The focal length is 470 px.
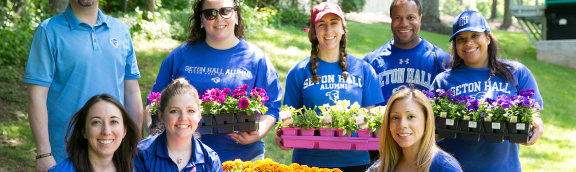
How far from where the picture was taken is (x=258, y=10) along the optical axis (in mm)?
15688

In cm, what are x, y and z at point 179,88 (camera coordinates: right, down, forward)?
(-71, 2, 311)

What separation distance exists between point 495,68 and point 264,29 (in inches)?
410

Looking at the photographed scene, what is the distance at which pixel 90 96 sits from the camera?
11.4 feet

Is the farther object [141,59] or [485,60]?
[141,59]

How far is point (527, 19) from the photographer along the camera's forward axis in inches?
667

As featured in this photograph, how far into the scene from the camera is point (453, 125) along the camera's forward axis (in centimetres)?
338

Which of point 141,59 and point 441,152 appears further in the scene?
point 141,59

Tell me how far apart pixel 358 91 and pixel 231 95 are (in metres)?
1.03

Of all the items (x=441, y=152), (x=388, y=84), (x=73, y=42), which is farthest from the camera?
(x=388, y=84)

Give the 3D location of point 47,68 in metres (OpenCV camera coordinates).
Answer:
(-1.68, -0.12, 3.30)

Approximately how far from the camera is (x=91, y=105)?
2.77m

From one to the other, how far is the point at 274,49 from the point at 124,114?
8641 mm

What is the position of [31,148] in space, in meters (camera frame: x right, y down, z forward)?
(-3.68, 0.90, 6.75)

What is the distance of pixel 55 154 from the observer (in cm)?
346

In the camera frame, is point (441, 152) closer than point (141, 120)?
Yes

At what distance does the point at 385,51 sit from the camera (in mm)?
4340

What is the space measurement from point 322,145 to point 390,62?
46.8 inches

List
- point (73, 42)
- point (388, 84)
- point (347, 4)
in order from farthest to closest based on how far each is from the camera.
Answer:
point (347, 4)
point (388, 84)
point (73, 42)

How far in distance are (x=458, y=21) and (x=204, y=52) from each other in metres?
2.07

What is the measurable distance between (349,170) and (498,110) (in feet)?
3.94

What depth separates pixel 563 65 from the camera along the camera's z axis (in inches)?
615

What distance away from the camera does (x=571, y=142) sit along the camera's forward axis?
335 inches
